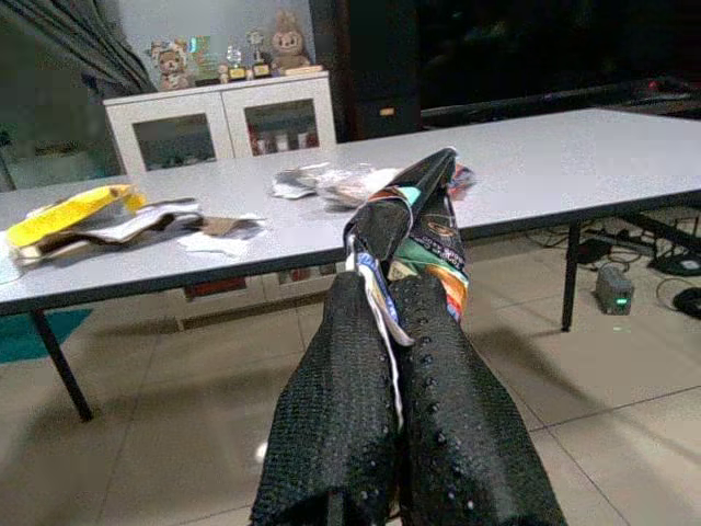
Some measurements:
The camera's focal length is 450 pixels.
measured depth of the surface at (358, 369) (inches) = 2.6
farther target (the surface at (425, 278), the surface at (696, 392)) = surface at (696, 392)
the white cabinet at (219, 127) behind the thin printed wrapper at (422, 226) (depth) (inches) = 52.0
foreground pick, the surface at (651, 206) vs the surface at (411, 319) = surface at (411, 319)
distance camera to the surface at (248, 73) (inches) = 64.7
